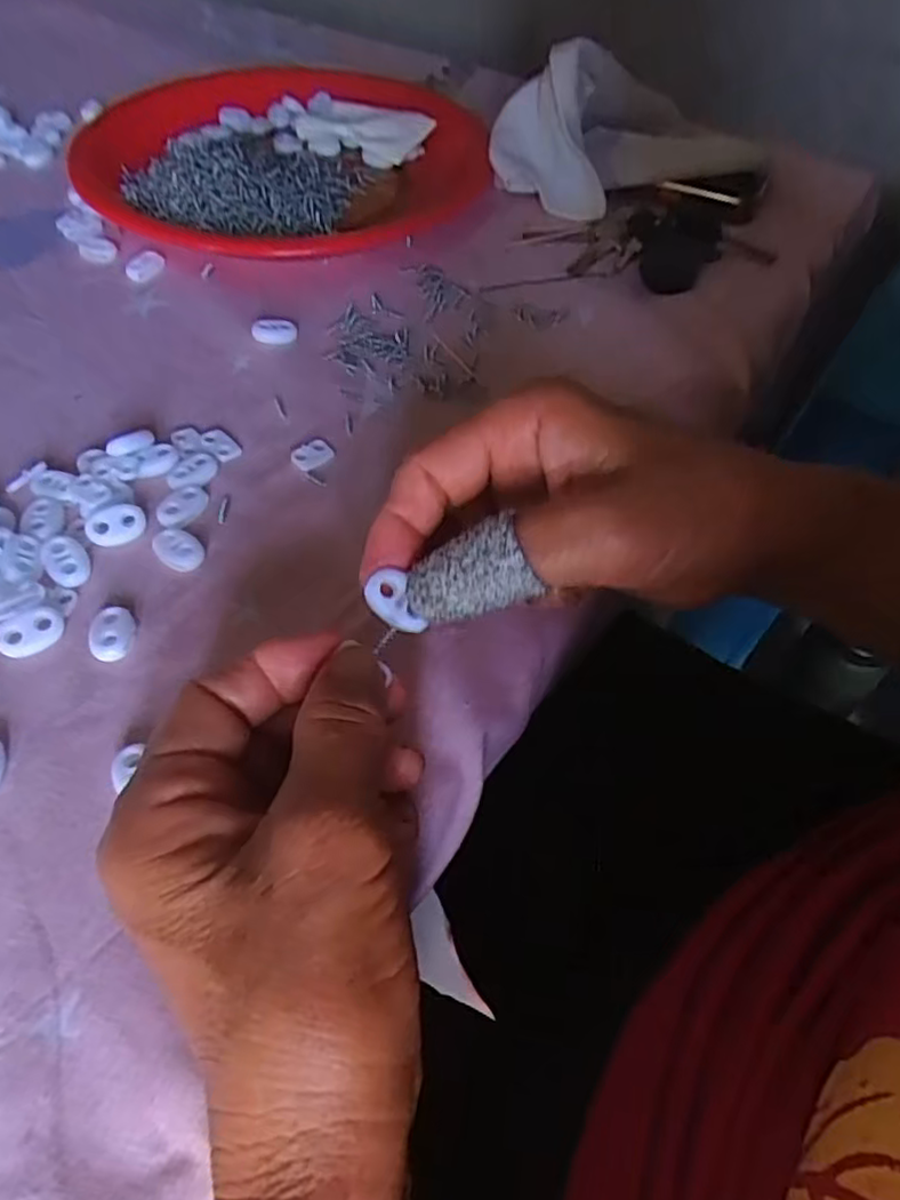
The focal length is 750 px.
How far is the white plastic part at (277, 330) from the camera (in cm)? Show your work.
Endpoints: (251, 332), (297, 332)
Real size ≈ 2.4 cm
Size in the image = 297 − 251 = 46 px
Distance from the camera = focal length × real size / size in the image = 750 × 2.4 / 46 = 39.1 cm
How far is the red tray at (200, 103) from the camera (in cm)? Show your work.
Endpoints: (65, 162), (490, 162)
Real size ≈ 27.2 cm
Size in the image = 490 − 65 = 425 px
Distance from the camera = focal length × real size / size in the image = 750 × 27.2 / 425 = 48.0 cm
